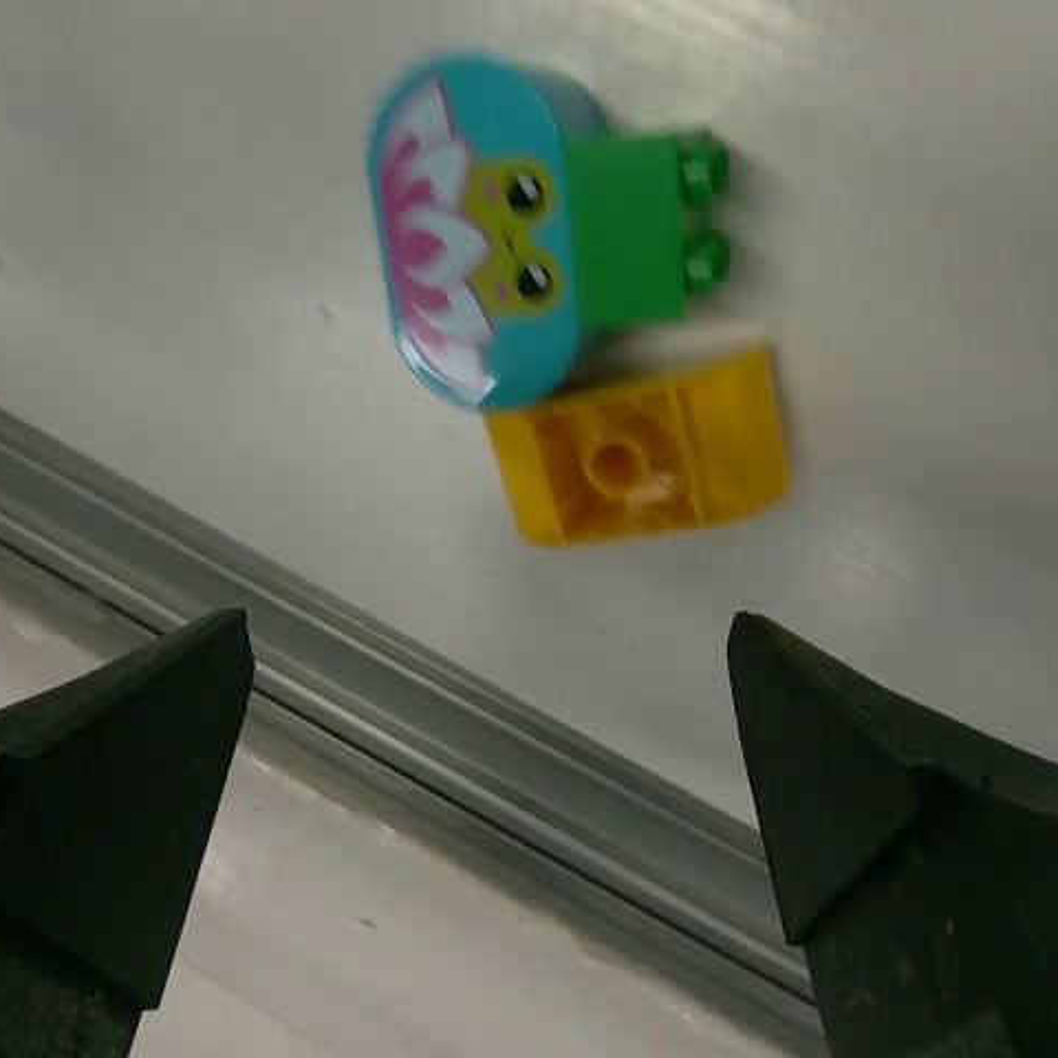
Q1. Estimate the lego at [649, 457]'s real width, not how big it looks in the image. Report lengths in cm. A rough figure will do. Just the number.
A1. 3

Q2. Where along the depth axis is the lego at [649, 457], counting from the camera, in cm? A rough figure will do. Just the number.
A2. 18

Q3. how long the lego at [649, 457] is, in cm? A rough figure will do. Just the number.
A3. 6

